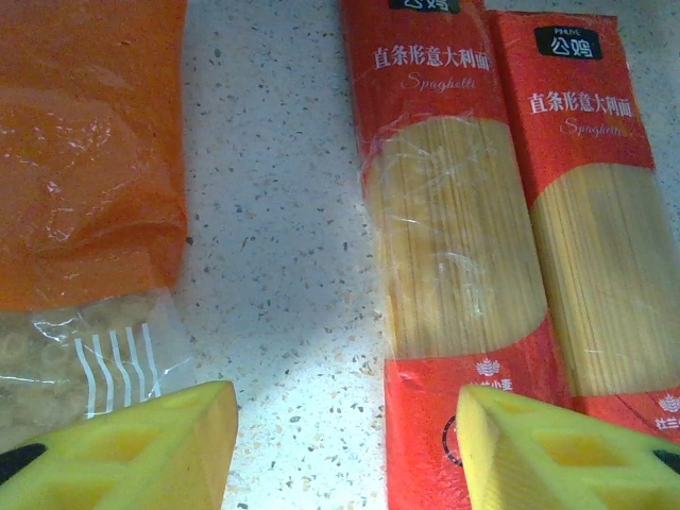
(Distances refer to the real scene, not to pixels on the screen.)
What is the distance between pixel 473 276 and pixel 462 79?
0.101 m

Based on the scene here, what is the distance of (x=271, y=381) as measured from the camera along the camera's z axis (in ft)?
0.589

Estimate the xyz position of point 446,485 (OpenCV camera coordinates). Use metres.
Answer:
(0.041, 0.089, 0.159)

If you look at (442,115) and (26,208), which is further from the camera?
(442,115)

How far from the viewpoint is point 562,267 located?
0.197 m

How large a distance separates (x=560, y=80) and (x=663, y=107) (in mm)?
107

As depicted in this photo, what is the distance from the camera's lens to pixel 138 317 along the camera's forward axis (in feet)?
0.517

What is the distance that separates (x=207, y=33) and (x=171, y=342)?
0.164 metres

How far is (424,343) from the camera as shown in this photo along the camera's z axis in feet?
0.559

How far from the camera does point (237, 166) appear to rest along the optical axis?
204 mm

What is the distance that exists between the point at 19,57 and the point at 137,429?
0.480 ft

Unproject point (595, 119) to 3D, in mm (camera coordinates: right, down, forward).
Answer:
(135, -71, 217)

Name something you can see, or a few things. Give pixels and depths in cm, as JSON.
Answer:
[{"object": "orange bag", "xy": [85, 138], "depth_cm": 15.5}]

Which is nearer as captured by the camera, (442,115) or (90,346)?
(90,346)

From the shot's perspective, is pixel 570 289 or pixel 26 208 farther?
pixel 570 289

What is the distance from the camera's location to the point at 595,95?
0.729ft

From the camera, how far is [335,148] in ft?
0.711

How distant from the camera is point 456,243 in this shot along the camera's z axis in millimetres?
183
